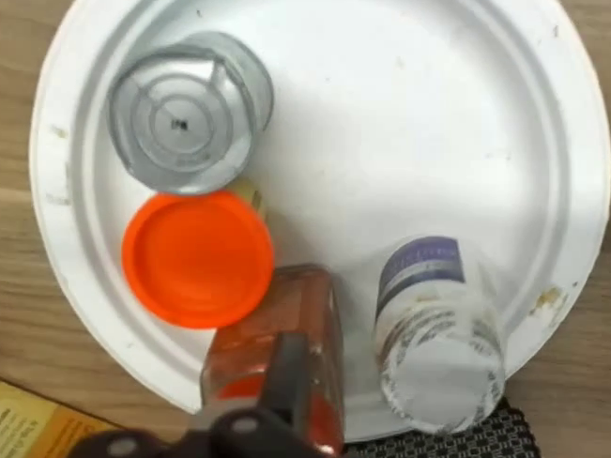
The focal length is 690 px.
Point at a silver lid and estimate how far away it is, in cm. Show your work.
Position in the image: (192, 97)
Edge pixels: (161, 50), (227, 183)
Apparent size = sqrt((227 - 161)^2 + (183 - 50)^2) = 148 px
Physical size: about 4.3 cm
Depth = focal length * physical size / apparent size = 690 * 4.3 / 148 = 20.0 cm
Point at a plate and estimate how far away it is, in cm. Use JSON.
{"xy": [434, 137], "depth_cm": 27.3}
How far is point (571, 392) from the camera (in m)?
0.318
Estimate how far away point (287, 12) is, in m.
0.254
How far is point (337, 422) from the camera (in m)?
0.214
